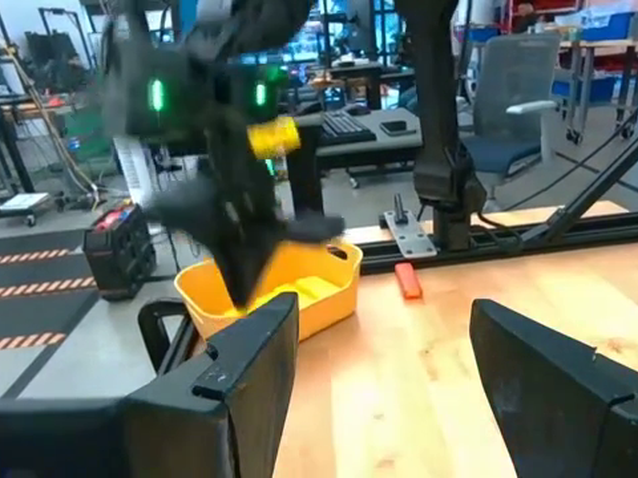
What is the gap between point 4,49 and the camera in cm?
356.3

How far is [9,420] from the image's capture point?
3.7cm

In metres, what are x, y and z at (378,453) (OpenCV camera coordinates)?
(0.050, 0.180, 0.354)

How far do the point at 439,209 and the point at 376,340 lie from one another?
23.4 centimetres

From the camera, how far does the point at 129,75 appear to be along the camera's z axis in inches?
11.75

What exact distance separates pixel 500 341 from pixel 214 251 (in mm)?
313

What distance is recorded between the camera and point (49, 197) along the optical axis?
380.5 cm

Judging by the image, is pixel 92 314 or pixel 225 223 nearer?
pixel 225 223

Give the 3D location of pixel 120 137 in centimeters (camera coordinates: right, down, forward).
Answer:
(-13.4, -6.9, 30.4)

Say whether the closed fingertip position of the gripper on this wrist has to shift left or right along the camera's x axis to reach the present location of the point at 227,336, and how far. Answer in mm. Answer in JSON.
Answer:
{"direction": "left", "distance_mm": 36}

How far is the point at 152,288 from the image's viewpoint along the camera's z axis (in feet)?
7.90

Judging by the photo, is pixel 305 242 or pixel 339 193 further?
pixel 339 193

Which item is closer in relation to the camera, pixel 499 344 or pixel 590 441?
pixel 590 441

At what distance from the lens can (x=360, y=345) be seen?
485mm

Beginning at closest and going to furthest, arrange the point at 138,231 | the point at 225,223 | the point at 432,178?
the point at 225,223
the point at 432,178
the point at 138,231

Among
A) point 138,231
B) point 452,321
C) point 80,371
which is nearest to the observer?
point 452,321

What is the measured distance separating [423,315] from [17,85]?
14.016 feet

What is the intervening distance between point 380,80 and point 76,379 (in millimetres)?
2796

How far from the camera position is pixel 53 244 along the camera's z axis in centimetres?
314.8

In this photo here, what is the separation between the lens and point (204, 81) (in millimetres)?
335

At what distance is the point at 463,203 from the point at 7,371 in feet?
6.78

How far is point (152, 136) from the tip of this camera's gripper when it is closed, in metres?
0.26

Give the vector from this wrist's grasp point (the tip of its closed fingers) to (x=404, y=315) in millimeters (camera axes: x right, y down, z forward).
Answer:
(88, 75, 420)

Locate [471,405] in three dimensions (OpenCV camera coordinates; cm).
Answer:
(14.1, 15.5, 38.5)

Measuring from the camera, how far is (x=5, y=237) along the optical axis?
3418 mm

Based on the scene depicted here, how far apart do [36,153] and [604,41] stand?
4.99 metres

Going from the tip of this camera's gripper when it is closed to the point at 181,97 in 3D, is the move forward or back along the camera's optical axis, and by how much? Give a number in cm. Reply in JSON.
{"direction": "forward", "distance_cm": 21.2}
